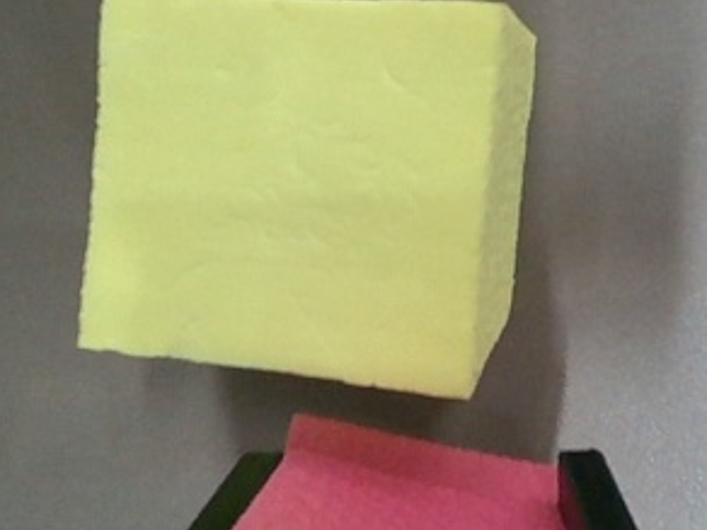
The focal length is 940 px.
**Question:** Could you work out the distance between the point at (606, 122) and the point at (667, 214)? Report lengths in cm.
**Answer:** Looks like 2.3cm.

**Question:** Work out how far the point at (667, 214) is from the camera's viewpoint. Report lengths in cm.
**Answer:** The camera is 18.9cm from the point at (667, 214).

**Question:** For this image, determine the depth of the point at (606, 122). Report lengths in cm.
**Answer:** About 18.9cm from the camera.

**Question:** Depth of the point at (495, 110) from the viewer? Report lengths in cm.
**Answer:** It's 13.7cm away.

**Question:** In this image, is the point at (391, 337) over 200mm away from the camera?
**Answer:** no

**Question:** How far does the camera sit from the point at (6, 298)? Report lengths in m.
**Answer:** 0.228m from the camera.

